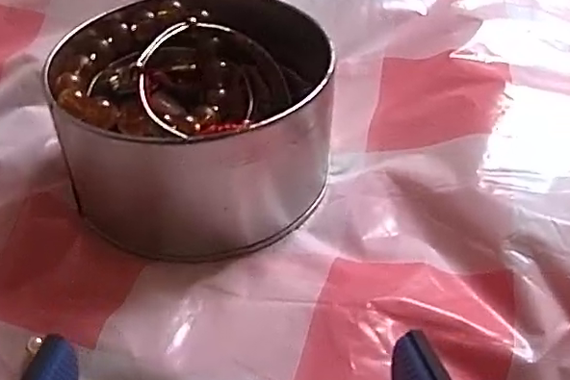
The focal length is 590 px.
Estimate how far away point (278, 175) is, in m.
0.179
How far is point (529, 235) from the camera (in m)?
0.162
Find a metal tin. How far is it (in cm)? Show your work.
Pixel: (208, 198)
Opposite edges: (55, 126), (330, 126)
Apparent span = 330 − 55 = 275 px
True span ≈ 8.5 cm
Depth = focal length × true span ÷ apparent span = 590 × 8.5 ÷ 275 = 18.2 cm
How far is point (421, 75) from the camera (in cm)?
23.1
